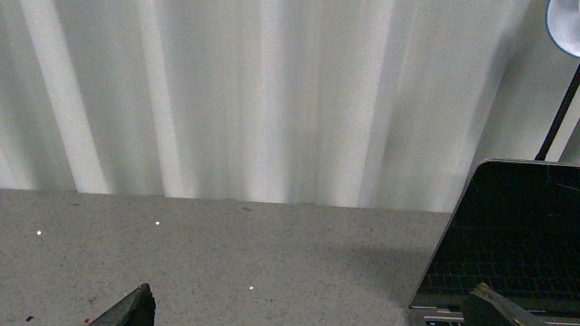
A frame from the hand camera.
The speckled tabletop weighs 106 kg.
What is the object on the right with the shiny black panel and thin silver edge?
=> An open laptop
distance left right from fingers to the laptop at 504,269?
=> Probably 21.9 cm to the right.
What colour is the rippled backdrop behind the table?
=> White
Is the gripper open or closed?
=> The gripper is open.
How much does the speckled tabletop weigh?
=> 106 kg
